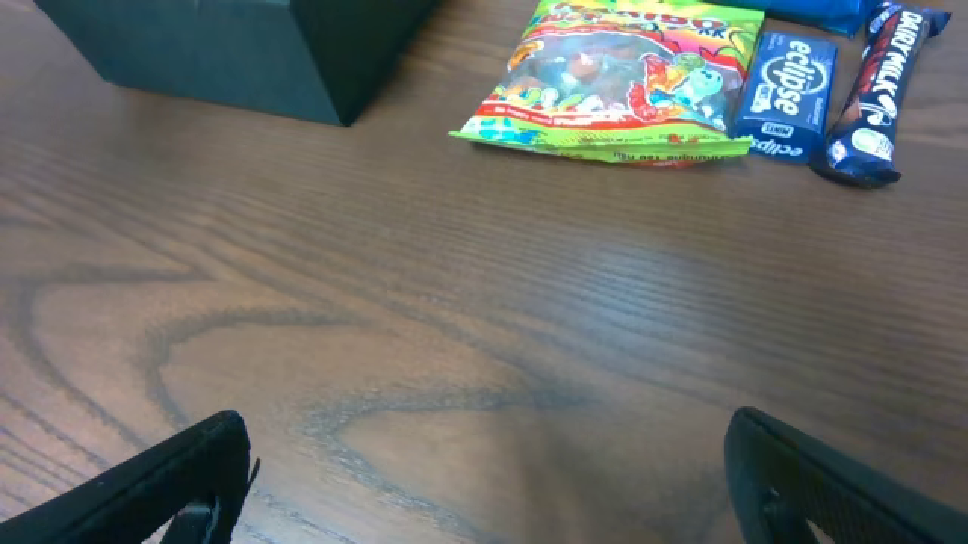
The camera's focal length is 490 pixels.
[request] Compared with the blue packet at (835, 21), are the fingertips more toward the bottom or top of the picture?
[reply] The fingertips are closer to the bottom edge than the blue packet at (835, 21).
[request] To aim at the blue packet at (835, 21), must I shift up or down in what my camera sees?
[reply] As shown by the wrist cam, the gripper reaches the blue packet at (835, 21) in aim by moving up.
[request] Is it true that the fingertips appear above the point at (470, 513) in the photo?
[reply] Yes.
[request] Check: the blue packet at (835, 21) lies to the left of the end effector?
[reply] No.
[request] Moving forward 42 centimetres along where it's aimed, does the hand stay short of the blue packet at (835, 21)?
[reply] No.
